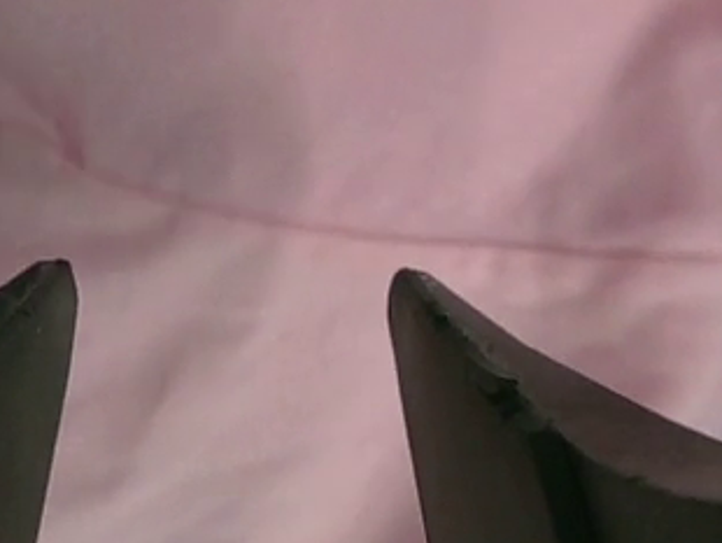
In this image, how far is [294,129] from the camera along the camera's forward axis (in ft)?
0.577

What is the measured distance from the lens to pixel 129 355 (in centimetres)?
17.7

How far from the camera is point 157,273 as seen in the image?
0.175 m

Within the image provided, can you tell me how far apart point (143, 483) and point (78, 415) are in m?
0.023

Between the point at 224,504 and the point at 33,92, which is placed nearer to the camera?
the point at 33,92

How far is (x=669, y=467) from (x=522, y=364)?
31 millimetres

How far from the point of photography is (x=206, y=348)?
0.613ft

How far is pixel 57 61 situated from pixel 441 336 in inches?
3.23

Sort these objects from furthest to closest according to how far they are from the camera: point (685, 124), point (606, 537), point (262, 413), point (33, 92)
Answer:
point (685, 124)
point (262, 413)
point (33, 92)
point (606, 537)

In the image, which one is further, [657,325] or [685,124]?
[657,325]

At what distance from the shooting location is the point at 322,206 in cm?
18.5

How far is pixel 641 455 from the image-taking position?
3.12 inches

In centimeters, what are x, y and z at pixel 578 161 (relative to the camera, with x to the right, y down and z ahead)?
(4.9, -2.5, 21.1)

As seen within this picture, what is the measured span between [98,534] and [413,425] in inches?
3.41

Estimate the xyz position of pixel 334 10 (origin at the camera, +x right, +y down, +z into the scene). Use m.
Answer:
(-0.005, -0.049, 0.169)

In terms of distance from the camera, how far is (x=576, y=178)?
21.3 cm

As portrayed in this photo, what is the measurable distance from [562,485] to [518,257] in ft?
0.454

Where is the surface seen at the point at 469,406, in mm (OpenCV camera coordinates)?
(12, 15, 108)

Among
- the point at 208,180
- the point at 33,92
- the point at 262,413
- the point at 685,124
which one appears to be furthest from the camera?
the point at 685,124

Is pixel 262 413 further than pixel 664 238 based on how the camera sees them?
No

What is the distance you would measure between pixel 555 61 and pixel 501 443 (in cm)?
12.2

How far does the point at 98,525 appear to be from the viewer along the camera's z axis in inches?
7.46

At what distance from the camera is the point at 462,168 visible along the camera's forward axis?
197 mm
